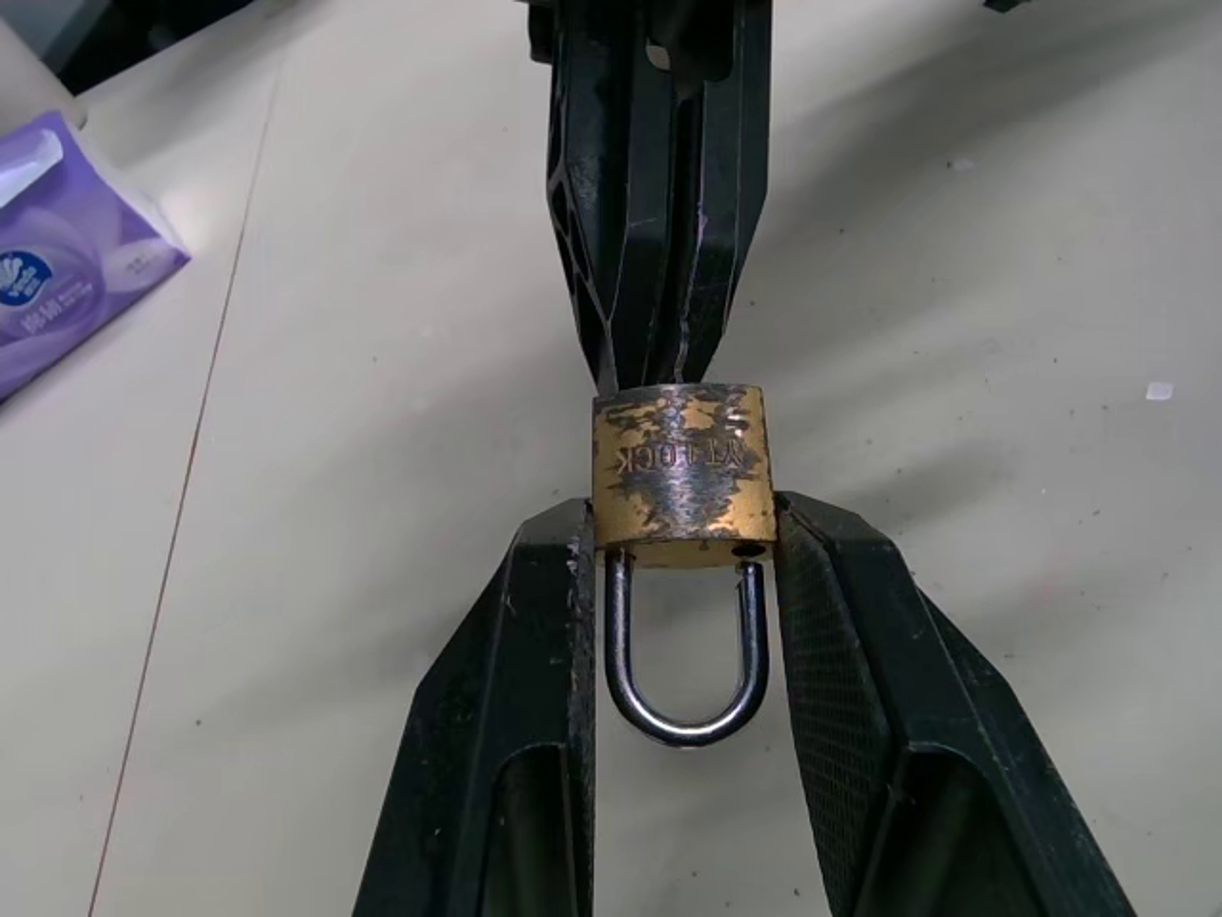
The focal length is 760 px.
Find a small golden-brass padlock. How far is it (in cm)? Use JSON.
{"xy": [680, 449], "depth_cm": 9.5}
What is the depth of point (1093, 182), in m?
0.20
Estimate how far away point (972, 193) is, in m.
0.21
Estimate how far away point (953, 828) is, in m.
0.06
